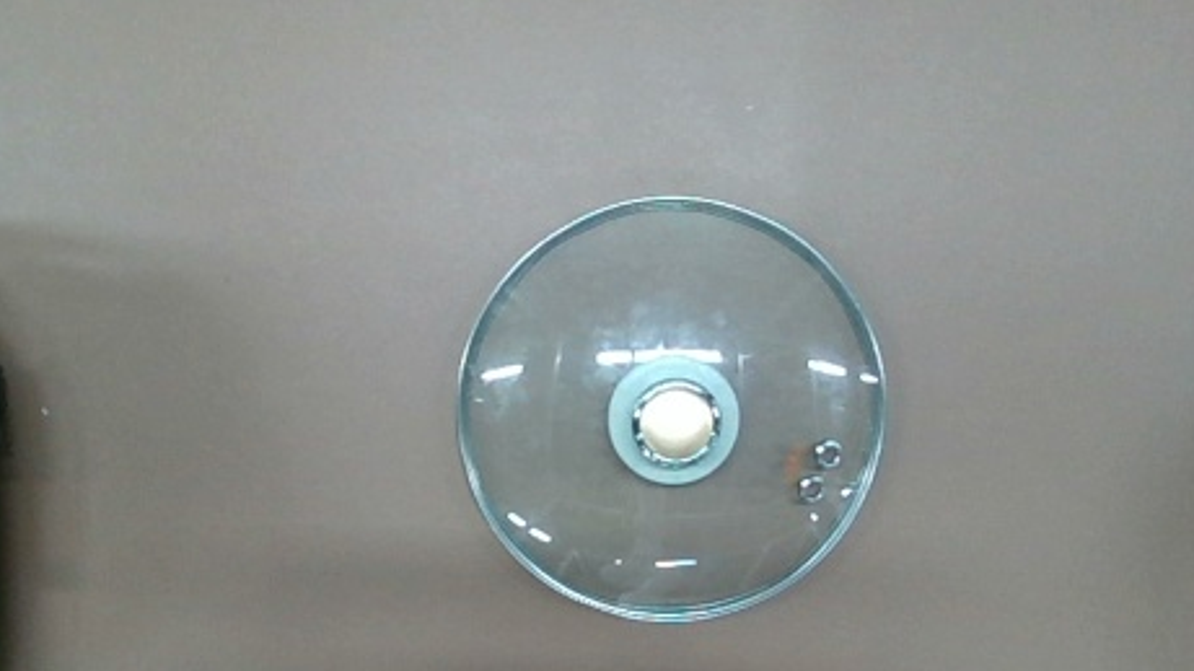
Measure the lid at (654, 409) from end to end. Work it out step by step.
Actual size ≈ 23.9 cm
Edge pixels: (459, 409), (884, 409)
Apparent size = 884 - 459 = 425 px
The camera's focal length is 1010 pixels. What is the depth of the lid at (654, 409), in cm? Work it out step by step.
Distance from the camera = focal length · actual size / apparent size = 1010 · 23.9 / 425 = 56.8 cm
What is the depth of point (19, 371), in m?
0.59
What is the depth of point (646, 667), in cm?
59.0
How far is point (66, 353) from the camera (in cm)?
58.9
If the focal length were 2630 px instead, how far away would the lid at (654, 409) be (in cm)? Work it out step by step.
Distance from the camera = focal length · actual size / apparent size = 2630 · 23.9 / 425 = 147.9 cm
